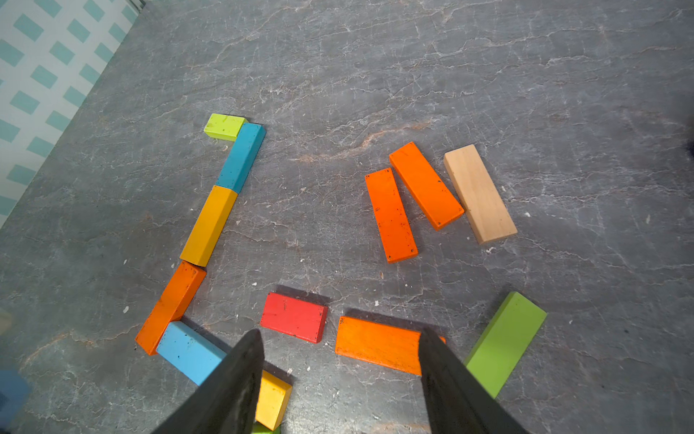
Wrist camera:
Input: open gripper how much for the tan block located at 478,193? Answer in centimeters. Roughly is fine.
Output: 3
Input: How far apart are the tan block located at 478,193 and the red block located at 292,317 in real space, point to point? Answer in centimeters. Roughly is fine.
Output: 21
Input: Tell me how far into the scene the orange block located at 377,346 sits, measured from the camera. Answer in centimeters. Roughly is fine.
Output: 21
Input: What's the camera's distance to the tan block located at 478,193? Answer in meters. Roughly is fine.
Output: 0.23
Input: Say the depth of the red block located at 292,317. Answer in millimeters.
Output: 231
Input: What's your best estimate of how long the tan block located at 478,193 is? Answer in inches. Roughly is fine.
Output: 4
